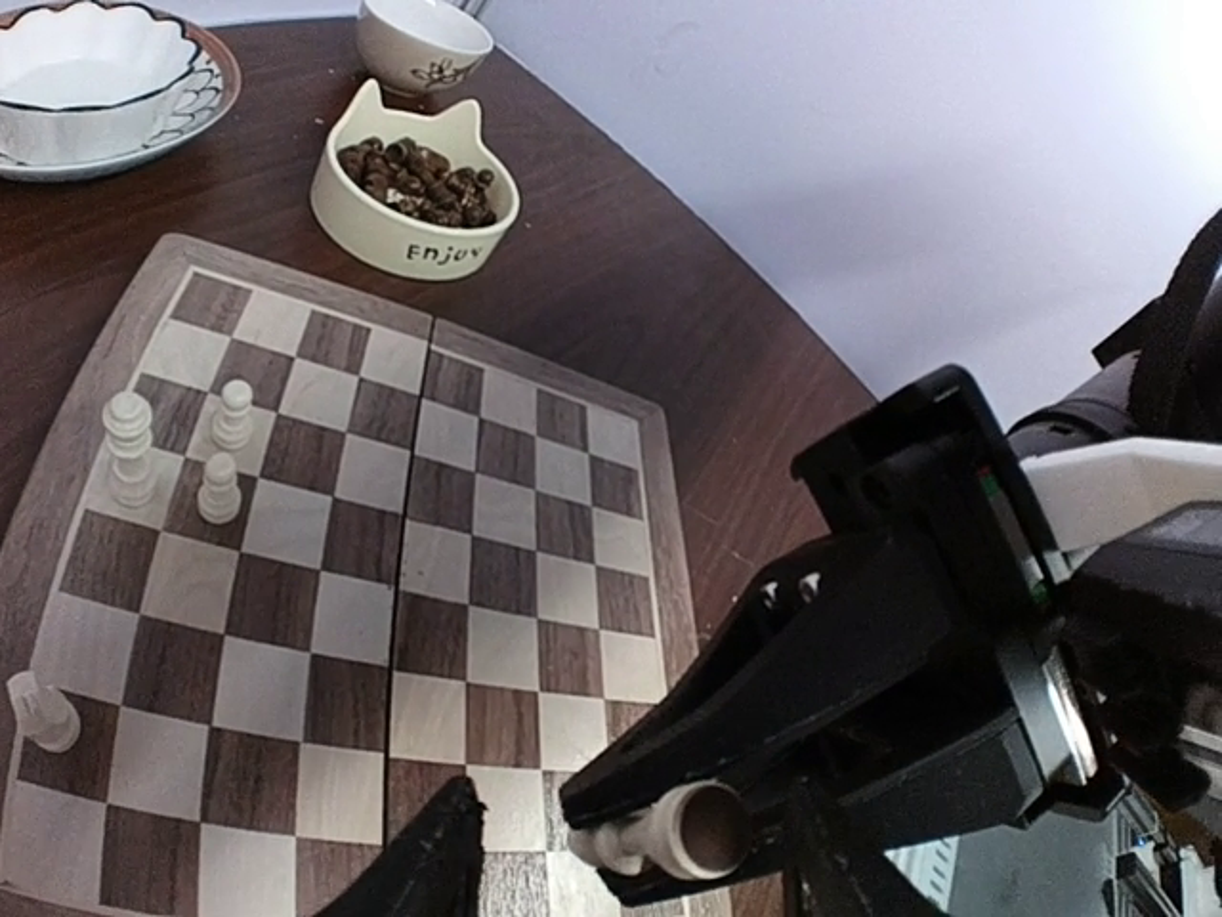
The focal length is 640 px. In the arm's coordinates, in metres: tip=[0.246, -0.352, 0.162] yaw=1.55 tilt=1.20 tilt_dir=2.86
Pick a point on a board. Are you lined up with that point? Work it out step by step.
Board: at (440, 593)
Going straight down, the gripper lands at: (635, 810)
Offset right in the picture ~ -0.007 m
Offset up in the picture ~ 0.095 m
Picture right, in the arm's axes = (cos(yaw), sin(yaw)) = (cos(1.55), sin(1.55)) = (0.021, 1.000)
Picture up, in the arm's axes = (-sin(yaw), cos(yaw)) = (-1.000, 0.021)
Move = offset right * picture right + offset up * picture up = -0.007 * (0.021, 1.000) + 0.095 * (-1.000, 0.021) = (-0.095, -0.005) m
Goal = tip + move = (0.246, -0.352) + (-0.095, -0.005) = (0.151, -0.357) m
Length of the move = sqrt((-0.095)**2 + (-0.005)**2) = 0.095 m
Lined up (within 0.02 m)? 0.095 >= 0.02, so no
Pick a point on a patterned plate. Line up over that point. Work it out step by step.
Patterned plate: at (214, 86)
Going straight down, the gripper lands at: (635, 810)
Offset right in the picture ~ -0.236 m
Offset up in the picture ~ 0.344 m
Picture right, in the arm's axes = (cos(yaw), sin(yaw)) = (cos(1.55), sin(1.55)) = (0.021, 1.000)
Picture up, in the arm's axes = (-sin(yaw), cos(yaw)) = (-1.000, 0.021)
Move = offset right * picture right + offset up * picture up = -0.236 * (0.021, 1.000) + 0.344 * (-1.000, 0.021) = (-0.349, -0.229) m
Goal = tip + move = (0.246, -0.352) + (-0.349, -0.229) = (-0.103, -0.581) m
Length of the move = sqrt((-0.349)**2 + (-0.229)**2) = 0.417 m
Lined up already (within 0.02 m)? 0.417 >= 0.02, so no
